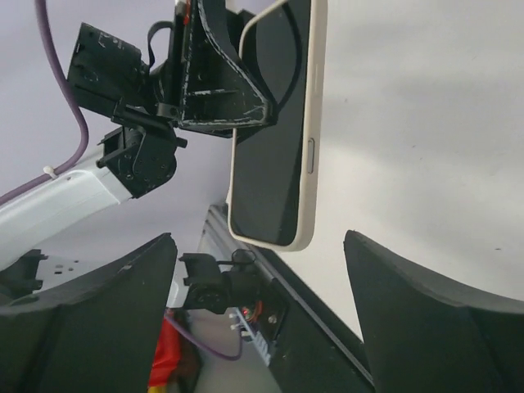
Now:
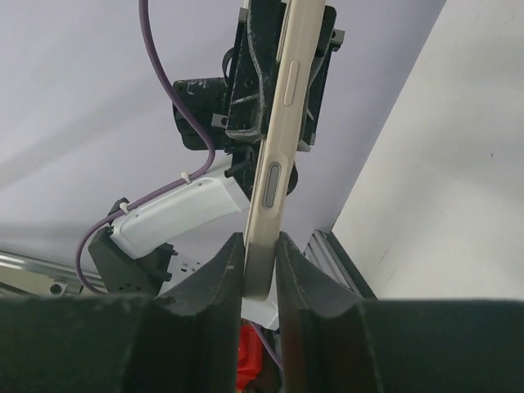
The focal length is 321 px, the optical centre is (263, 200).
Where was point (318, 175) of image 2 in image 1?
[204, 150]
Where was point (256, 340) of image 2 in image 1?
[170, 329]
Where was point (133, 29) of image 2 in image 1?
out of view
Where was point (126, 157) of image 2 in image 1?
out of view
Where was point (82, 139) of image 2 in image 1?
out of view
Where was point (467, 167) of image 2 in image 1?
[329, 115]
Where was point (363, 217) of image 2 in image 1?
hidden
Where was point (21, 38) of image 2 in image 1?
out of view
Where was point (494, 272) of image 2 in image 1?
[361, 199]
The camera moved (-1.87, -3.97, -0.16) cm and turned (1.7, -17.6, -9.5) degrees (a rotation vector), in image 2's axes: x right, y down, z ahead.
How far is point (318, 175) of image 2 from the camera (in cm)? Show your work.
Same point in image 1: (204, 150)
Lens distortion: small
Without the rotation = (204, 150) rotated by (-1.7, 17.6, 9.5) degrees = (311, 159)
Disparity in y = 159 - 175 = -16 px
Pixels from centre = 159 - 200 = -41 px
Depth = (focal length * move down - pixels from centre * move ahead) / disparity = (321 * (-3.97) - (-41) * (-0.16)) / (-16) = (-1274.37 - 6.56) / (-16) = -1280.93 / (-16) = 80.1 cm
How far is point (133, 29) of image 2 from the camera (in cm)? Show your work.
Same point in image 1: out of view, so can't triangulate
Estimated depth ~ 60.2 cm
